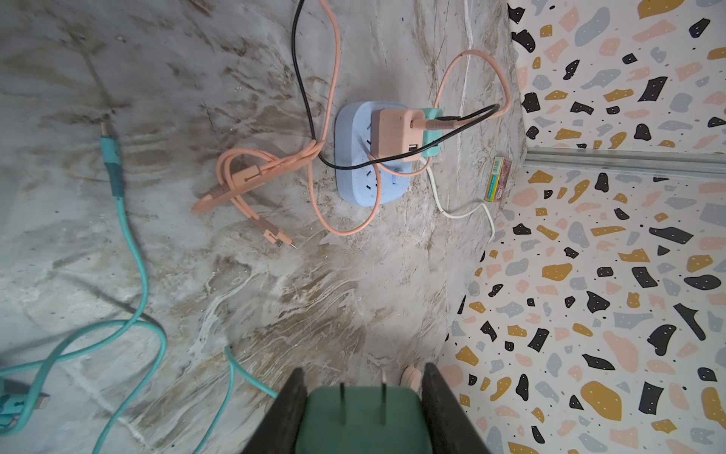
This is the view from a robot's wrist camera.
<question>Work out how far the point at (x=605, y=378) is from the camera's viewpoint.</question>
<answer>51.9 cm.</answer>
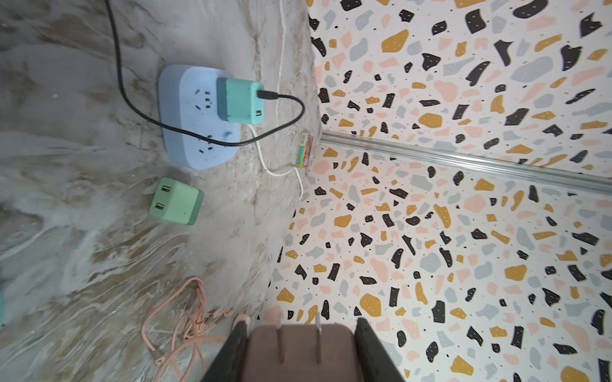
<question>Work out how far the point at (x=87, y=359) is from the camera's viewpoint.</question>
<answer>20.0 cm.</answer>
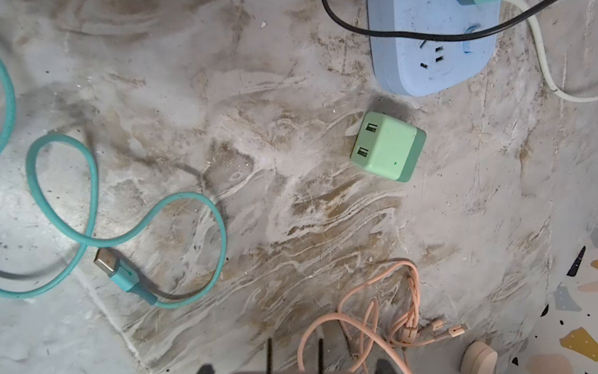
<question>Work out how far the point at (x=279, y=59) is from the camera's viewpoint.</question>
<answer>21.8 cm.</answer>
